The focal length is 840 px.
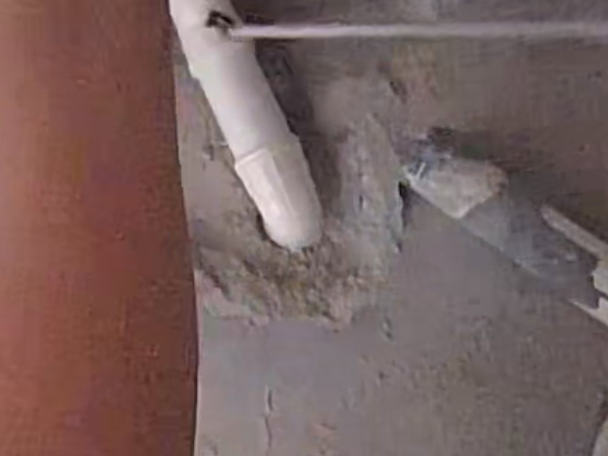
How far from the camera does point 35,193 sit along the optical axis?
265mm

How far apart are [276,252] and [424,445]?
18.9cm

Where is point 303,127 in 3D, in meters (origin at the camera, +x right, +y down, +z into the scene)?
(-0.001, -0.084, 0.701)

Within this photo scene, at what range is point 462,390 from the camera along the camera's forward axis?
25.81 inches

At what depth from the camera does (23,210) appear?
0.865 feet

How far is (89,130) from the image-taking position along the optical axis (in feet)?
0.892

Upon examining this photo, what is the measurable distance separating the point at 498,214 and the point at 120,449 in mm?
430

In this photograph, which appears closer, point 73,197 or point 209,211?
point 73,197

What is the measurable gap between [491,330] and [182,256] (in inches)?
16.36

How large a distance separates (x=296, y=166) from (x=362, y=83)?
3.38 inches

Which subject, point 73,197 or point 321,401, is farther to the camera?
point 321,401

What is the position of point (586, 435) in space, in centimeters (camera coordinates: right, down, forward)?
(21.3, 15.7, 65.1)

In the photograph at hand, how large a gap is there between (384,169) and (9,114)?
17.59 inches

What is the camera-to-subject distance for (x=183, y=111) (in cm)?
68.8

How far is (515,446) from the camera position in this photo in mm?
653

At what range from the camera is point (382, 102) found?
67.4 centimetres

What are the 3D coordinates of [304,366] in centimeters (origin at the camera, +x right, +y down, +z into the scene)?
(0.0, 10.8, 65.8)

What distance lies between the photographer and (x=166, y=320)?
284 mm

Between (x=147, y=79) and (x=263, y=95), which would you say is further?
(x=263, y=95)

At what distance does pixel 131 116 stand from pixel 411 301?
414 millimetres

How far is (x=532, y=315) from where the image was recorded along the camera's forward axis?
653 mm
